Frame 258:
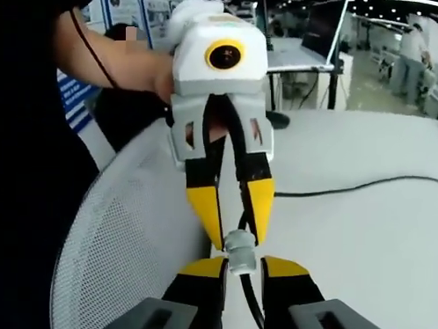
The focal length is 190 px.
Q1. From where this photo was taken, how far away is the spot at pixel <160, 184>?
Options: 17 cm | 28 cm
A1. 28 cm

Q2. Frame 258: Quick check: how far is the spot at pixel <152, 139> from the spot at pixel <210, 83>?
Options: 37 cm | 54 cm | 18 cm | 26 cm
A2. 18 cm

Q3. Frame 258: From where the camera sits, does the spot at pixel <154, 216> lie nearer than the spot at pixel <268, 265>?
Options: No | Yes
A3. No

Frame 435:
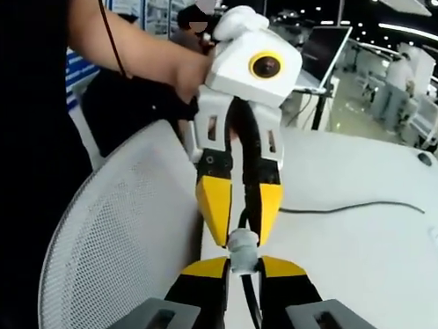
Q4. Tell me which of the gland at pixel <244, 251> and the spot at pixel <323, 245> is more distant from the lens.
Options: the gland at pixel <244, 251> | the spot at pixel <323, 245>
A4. the spot at pixel <323, 245>

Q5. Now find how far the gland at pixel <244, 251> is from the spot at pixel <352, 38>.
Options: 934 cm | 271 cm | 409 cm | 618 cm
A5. 618 cm

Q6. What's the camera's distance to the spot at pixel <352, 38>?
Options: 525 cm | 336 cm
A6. 336 cm

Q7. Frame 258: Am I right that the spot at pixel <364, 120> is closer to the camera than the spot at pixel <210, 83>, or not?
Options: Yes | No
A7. No

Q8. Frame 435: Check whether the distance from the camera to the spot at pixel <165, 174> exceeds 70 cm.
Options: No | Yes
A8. No

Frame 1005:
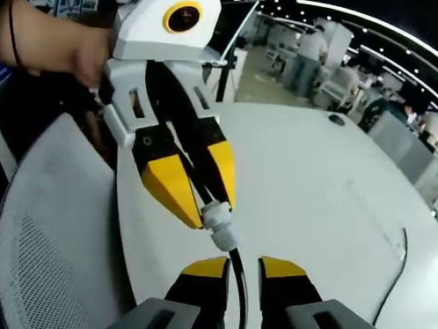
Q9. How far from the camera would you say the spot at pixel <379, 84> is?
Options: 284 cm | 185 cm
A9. 284 cm

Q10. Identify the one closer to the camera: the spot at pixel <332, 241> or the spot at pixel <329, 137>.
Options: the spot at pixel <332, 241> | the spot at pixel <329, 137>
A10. the spot at pixel <332, 241>

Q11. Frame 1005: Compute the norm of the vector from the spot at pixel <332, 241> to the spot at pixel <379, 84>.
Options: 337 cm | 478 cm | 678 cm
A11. 478 cm

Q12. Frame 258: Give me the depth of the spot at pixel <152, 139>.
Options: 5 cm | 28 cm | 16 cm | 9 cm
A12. 28 cm

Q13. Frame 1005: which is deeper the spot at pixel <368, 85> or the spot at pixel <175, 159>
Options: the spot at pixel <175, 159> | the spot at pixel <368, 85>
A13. the spot at pixel <368, 85>

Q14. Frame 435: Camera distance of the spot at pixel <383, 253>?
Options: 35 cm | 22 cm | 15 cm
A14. 22 cm

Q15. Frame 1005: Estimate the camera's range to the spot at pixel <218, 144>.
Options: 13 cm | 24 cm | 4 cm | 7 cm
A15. 13 cm

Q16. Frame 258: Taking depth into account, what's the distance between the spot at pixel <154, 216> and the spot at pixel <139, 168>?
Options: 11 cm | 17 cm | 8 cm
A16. 8 cm

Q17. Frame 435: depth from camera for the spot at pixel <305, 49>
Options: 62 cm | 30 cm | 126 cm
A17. 62 cm

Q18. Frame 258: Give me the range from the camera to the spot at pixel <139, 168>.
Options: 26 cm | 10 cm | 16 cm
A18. 26 cm

